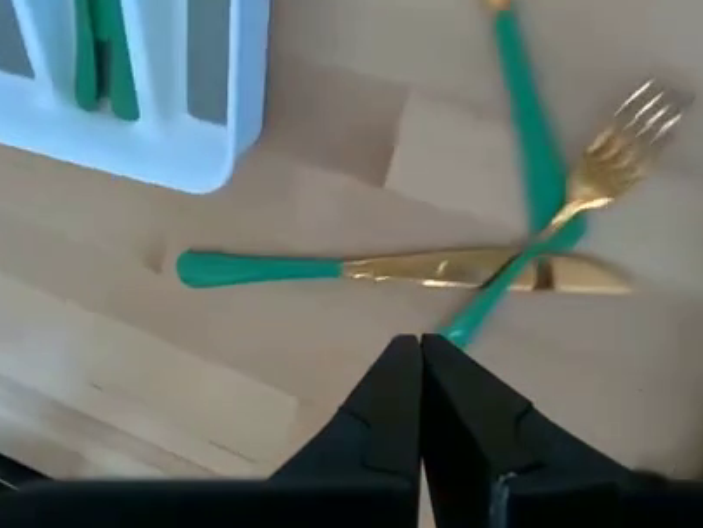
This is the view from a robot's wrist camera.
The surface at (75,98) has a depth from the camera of 0.29 m.
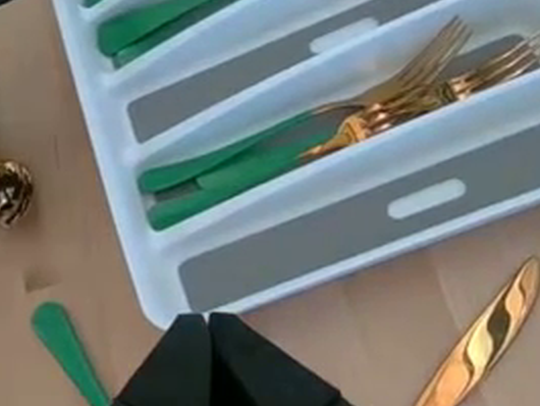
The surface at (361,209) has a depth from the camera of 0.40 m.
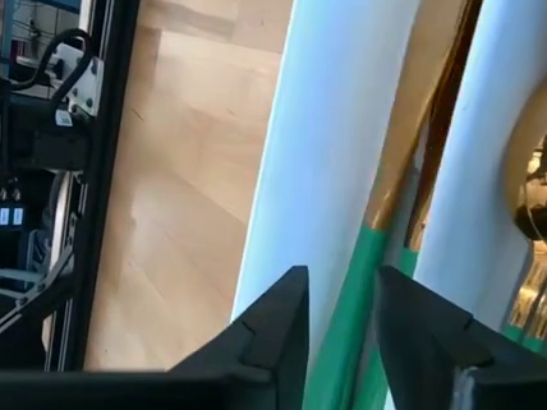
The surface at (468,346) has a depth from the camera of 0.06 m.
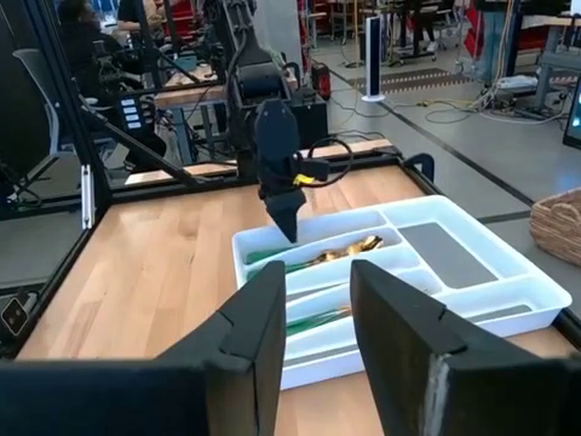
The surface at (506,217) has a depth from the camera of 2.29 m.
